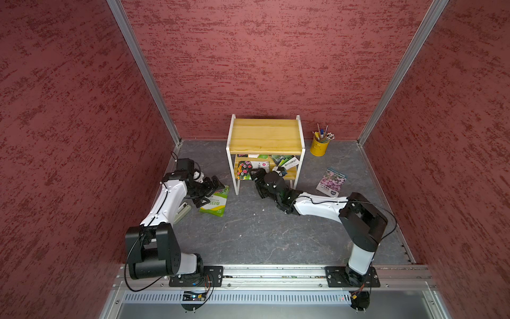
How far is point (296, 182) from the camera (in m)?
0.876
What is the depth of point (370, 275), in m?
0.757
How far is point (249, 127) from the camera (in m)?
0.819
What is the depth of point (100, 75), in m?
0.672
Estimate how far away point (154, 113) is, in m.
1.015
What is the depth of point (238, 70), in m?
0.913
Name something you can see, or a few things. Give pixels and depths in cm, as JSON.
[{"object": "yellow pen cup", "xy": [319, 146], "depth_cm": 108.8}]
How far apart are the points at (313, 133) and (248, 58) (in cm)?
51.6
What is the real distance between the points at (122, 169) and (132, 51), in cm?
50.6
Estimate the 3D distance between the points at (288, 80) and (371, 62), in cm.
38.5
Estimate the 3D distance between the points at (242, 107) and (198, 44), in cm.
36.7
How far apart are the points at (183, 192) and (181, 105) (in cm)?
66.5
